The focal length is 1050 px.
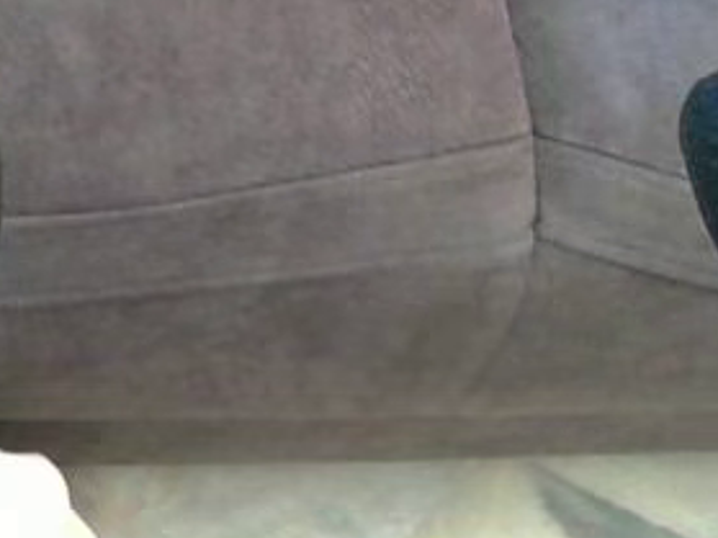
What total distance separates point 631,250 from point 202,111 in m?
0.189

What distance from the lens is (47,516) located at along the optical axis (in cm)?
35.6

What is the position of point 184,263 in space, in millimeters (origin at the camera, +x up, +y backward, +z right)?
(2, -379, -65)

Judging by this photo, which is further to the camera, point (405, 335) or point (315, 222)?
point (405, 335)

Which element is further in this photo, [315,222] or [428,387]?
[428,387]

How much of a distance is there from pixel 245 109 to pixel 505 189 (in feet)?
0.364

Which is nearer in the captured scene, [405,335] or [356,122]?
[356,122]

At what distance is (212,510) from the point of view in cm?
69.4

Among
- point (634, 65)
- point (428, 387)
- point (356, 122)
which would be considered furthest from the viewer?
point (428, 387)

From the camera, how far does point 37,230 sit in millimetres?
348

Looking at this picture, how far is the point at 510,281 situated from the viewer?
43.3cm

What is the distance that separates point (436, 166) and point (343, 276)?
5.5cm

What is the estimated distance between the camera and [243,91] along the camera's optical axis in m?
0.362

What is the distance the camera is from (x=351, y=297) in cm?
41.6

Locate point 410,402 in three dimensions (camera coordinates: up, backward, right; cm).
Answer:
(-5.9, -49.5, 2.1)

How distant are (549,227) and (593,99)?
2.12 inches

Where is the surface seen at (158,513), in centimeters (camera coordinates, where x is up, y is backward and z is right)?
(-15.6, -68.0, -13.1)

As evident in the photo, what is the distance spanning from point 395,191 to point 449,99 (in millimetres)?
42

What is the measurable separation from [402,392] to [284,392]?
0.055 metres

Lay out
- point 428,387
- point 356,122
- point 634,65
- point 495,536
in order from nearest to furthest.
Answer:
point 356,122 → point 634,65 → point 428,387 → point 495,536

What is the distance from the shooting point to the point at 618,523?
80.0 centimetres

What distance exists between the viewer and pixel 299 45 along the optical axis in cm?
37.2

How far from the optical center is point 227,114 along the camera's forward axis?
36.0cm
